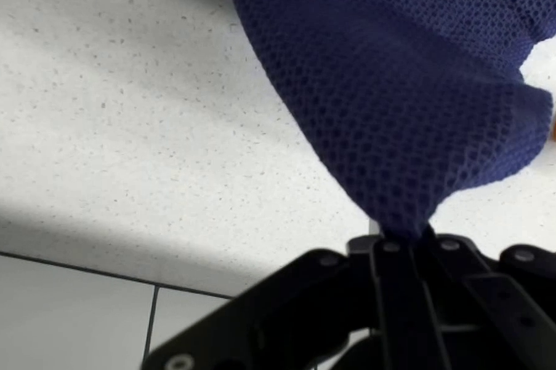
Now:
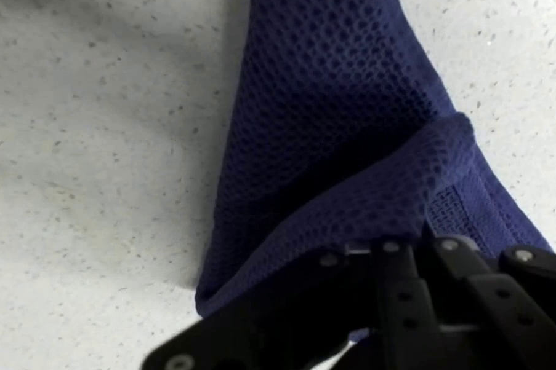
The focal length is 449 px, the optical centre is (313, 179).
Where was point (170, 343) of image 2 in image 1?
on the gripper
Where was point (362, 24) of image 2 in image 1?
out of view
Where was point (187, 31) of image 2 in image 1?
out of view
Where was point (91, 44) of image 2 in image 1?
out of view
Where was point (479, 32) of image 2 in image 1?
out of view
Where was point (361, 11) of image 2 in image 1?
out of view
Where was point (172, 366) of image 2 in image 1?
on the gripper
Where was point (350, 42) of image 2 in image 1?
out of view
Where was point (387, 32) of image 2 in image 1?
out of view
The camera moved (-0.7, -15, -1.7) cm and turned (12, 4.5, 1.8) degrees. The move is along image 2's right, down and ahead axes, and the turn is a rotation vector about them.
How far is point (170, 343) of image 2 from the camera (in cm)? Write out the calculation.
In image 1: it moves with the camera, so can't triangulate
Depth by eye ≈ 9.0 cm
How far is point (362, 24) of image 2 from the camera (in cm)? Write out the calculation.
In image 1: out of view, so can't triangulate
Depth by eye ≈ 17.1 cm
